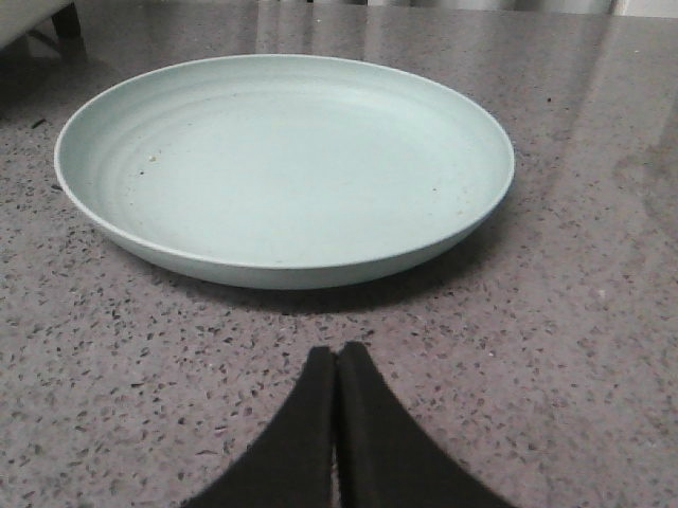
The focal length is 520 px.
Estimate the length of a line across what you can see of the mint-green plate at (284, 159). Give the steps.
Real size ≈ 18.4 cm
Edge pixels: (55, 171), (514, 171)
Apparent size = 514 - 55 = 459 px
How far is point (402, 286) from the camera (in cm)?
20.3
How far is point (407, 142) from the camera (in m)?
0.29
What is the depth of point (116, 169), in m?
0.25
